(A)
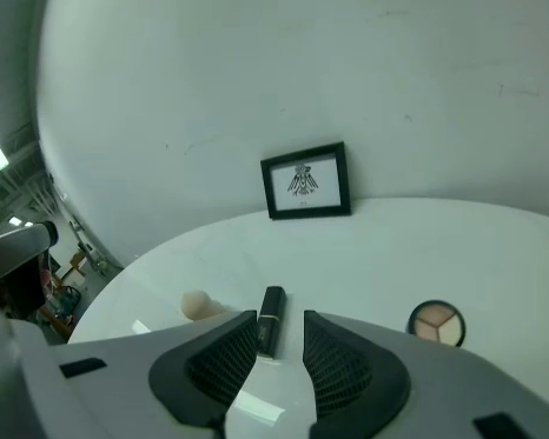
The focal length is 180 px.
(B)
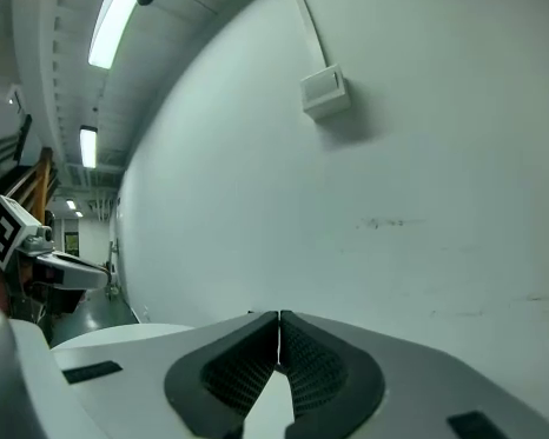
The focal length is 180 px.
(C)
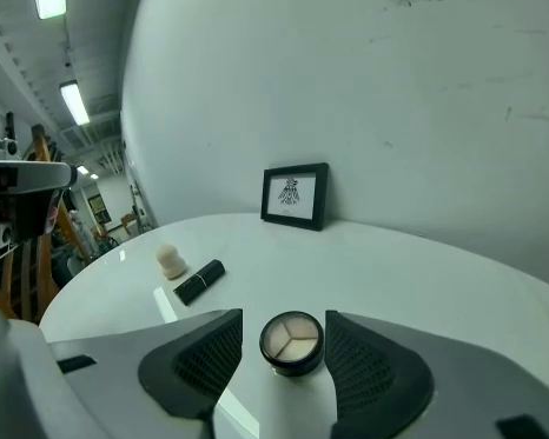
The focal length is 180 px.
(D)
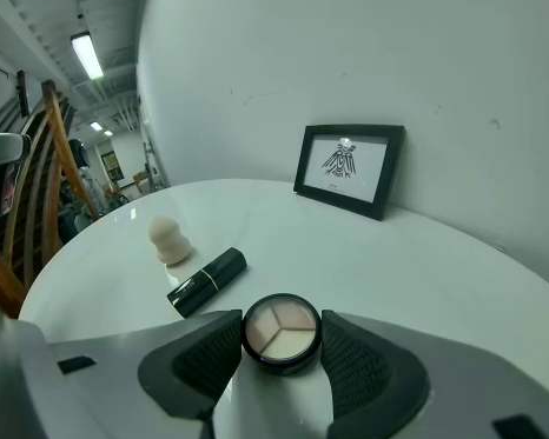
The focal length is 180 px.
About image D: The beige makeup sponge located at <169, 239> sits 18 centimeters from the camera.
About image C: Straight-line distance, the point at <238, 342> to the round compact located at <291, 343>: 4 centimeters.
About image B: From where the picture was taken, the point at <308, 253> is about 35 centimeters away.
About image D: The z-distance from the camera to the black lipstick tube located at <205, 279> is 14 centimeters.
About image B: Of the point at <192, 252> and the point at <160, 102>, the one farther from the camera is the point at <160, 102>.
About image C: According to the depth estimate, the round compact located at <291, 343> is 11 centimeters from the camera.
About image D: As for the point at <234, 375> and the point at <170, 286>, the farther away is the point at <170, 286>.
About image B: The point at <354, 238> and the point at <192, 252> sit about 61 centimeters from each other.
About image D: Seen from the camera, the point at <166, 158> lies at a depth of 180 centimeters.
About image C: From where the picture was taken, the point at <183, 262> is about 27 centimeters away.
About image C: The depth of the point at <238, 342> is 10 centimeters.
